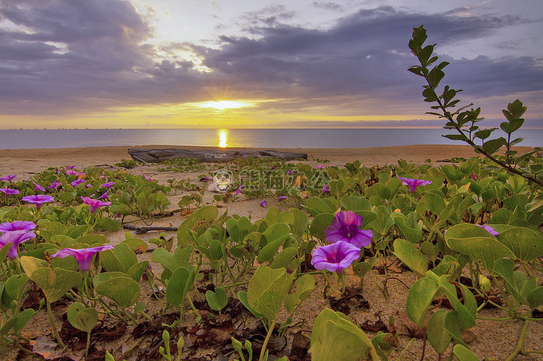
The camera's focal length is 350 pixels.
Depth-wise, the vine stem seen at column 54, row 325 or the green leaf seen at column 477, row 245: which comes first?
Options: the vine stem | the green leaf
the green leaf
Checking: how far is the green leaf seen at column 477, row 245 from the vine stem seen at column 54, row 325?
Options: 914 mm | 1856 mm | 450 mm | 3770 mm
450 mm
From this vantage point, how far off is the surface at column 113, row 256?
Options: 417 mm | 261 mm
417 mm
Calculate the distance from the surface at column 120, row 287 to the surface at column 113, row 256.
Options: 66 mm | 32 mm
66 mm
